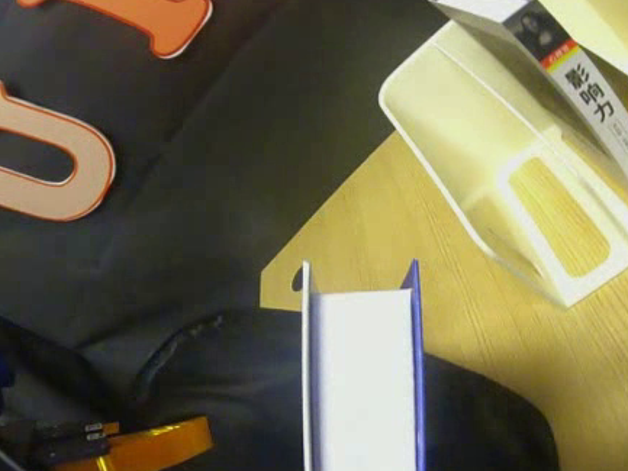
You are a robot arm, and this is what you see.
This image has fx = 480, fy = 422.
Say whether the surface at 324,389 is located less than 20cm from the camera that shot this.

yes

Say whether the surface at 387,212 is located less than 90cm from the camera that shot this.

yes

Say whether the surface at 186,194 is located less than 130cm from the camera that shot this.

yes

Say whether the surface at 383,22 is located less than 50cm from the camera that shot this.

no

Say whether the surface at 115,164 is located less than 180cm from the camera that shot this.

yes

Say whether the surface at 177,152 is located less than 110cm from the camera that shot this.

yes

